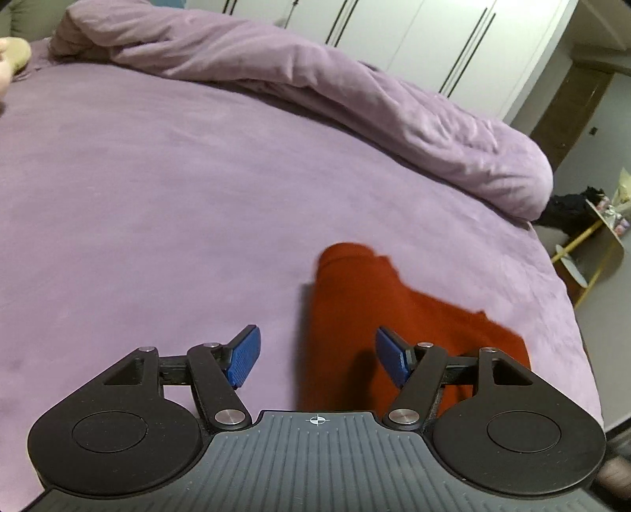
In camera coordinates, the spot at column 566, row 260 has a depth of 1404 mm.
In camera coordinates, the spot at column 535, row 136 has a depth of 2518 mm.
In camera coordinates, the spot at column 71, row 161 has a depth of 262 mm.
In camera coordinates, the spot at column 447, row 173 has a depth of 605 mm.
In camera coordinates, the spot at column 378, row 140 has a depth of 602 mm.
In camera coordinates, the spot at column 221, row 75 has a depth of 561 mm.
